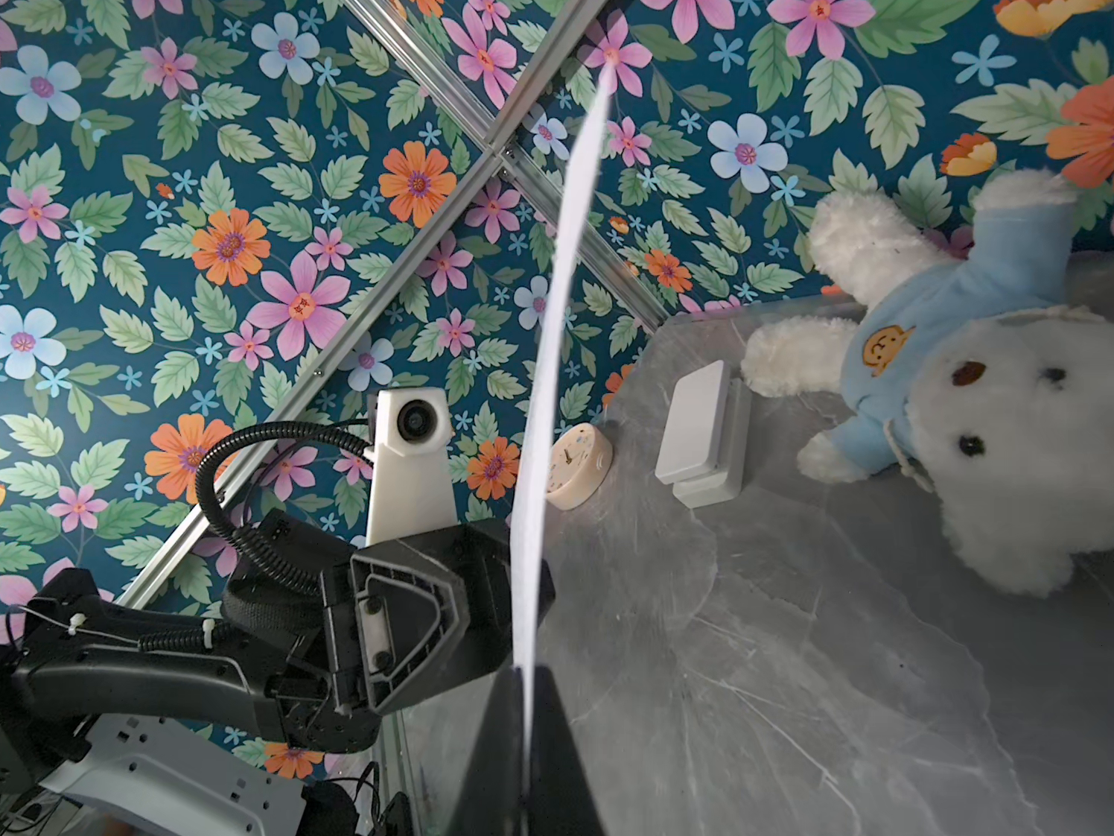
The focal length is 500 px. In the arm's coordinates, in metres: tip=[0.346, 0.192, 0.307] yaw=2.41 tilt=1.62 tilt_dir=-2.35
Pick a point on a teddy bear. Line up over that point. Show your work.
Teddy bear: at (1041, 407)
Where the gripper would land: below the image
Offset right in the image ≈ 0.176 m
Offset up in the image ≈ 0.162 m
Image right, in the arm's axes = (cos(yaw), sin(yaw)) = (cos(2.41), sin(2.41)) = (-0.744, 0.668)
Image up, in the arm's axes = (-sin(yaw), cos(yaw)) = (-0.668, -0.744)
Move = offset right × image right + offset up × image up = 0.176 × (-0.744, 0.668) + 0.162 × (-0.668, -0.744) = (-0.239, -0.003) m
Goal = tip + move = (0.346, 0.192) + (-0.239, -0.003) = (0.107, 0.189) m
Length of the move = √((-0.239)² + (-0.003)²) = 0.239 m
Lined up already (within 0.02 m)? 0.239 ≥ 0.02, so no
